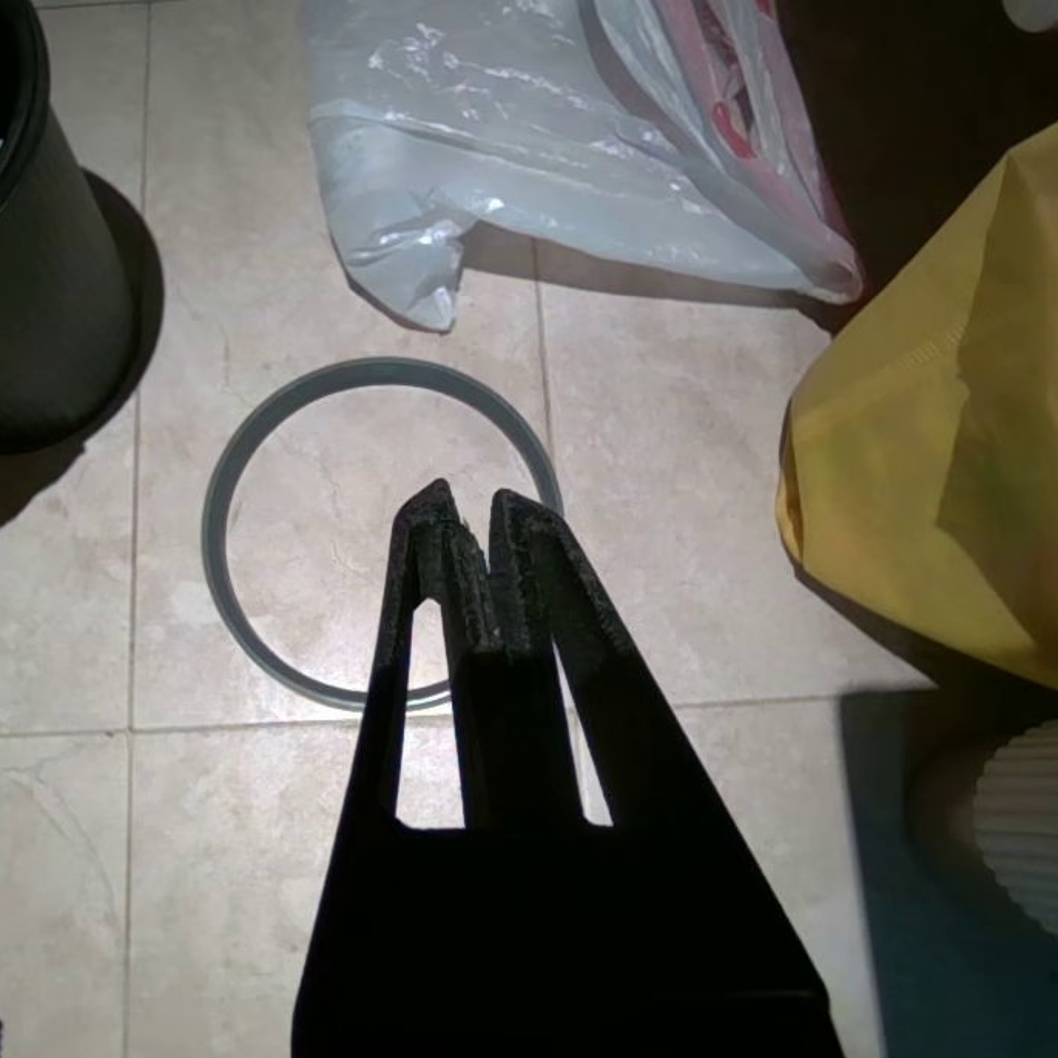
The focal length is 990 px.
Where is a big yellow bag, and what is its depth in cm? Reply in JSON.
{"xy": [997, 506], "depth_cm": 52.8}
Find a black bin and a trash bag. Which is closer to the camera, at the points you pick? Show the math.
Black bin: at (10, 326), depth ≈ 56.1 cm
Trash bag: at (593, 125), depth ≈ 69.3 cm
Depths: 56.1 < 69.3
Answer: black bin
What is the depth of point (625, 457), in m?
0.70
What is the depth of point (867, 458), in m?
0.59
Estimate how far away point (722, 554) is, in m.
0.68
